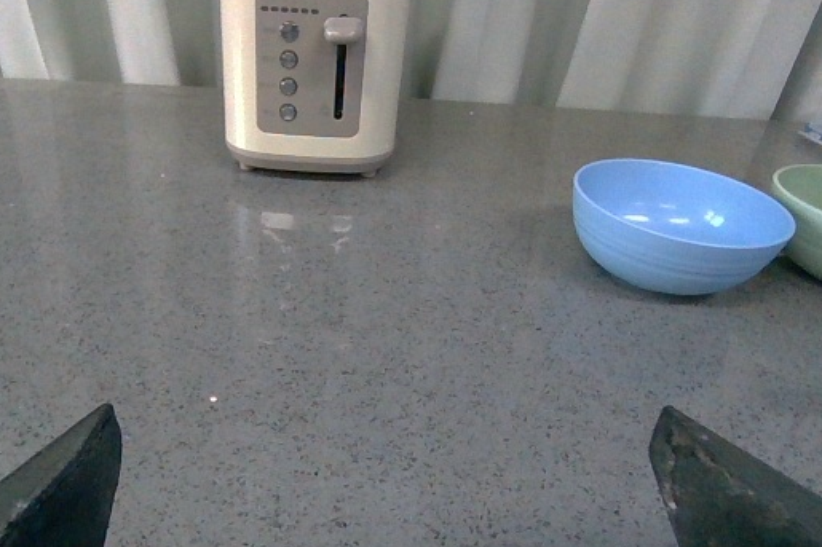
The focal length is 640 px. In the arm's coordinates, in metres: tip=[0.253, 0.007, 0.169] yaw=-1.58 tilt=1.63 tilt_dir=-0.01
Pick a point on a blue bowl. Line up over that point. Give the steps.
Blue bowl: pixel (712, 249)
Where the gripper would land: below the image
Gap right in the image: about 0.215 m
Gap up in the image: about 0.248 m
Image right, in the arm's axes = (cos(yaw), sin(yaw)) = (cos(-1.58), sin(-1.58)) = (-0.009, -1.000)
Image up, in the arm's axes = (-sin(yaw), cos(yaw)) = (1.000, -0.009)
Move = gap right * image right + gap up * image up = 0.215 * (-0.009, -1.000) + 0.248 * (1.000, -0.009) = (0.246, -0.217) m
New position = tip + move = (0.253, 0.007) + (0.246, -0.217) = (0.499, -0.210) m
Length of the move = sqrt(0.246^2 + (-0.217)^2) = 0.328 m
Lined up to begin with (within 0.02 m)? 0.328 >= 0.02, so no
